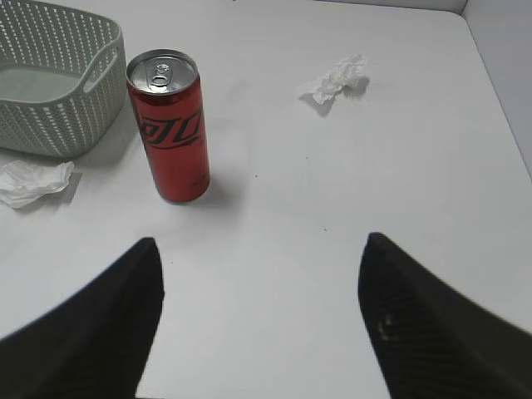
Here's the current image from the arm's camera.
<question>How wide is the can @ 163,76, for grasping purposes?</question>
<answer>51 mm.</answer>
<question>I want to know how far the basket @ 61,53 is from the camera.</question>
<answer>490 mm.</answer>
<question>What's the camera's distance to the can @ 163,76?</question>
<answer>299 mm.</answer>
